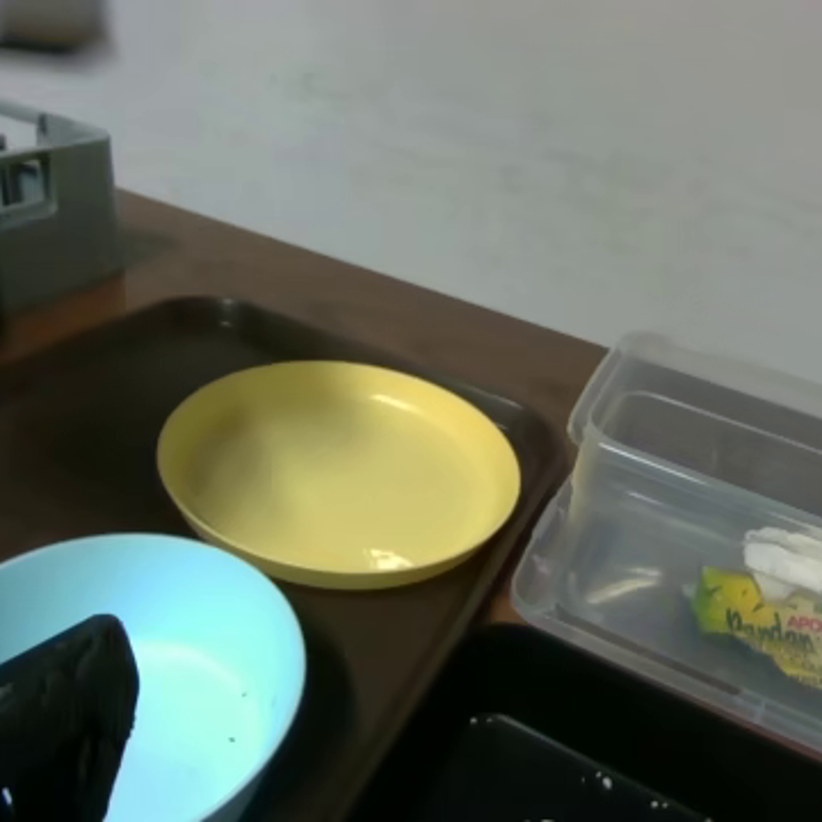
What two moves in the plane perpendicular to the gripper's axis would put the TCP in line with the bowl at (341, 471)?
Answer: left: 0.079 metres / down: 0.126 metres
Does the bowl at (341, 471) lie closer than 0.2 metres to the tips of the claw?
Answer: no
